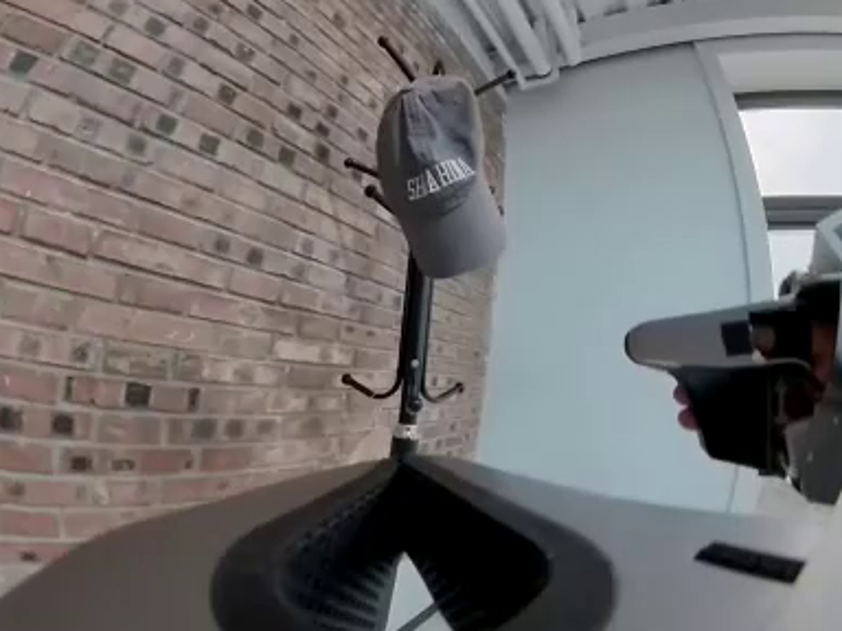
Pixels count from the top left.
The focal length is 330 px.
Is the cap at [437, 193]'s width bigger than 0.29 m? (Y/N)
N
The brim at [468, 242] — depth in m?
About 0.397 m
What's the straight distance from the cap at [437, 193] over to the brim at [468, 242] in m?
About 0.069 m
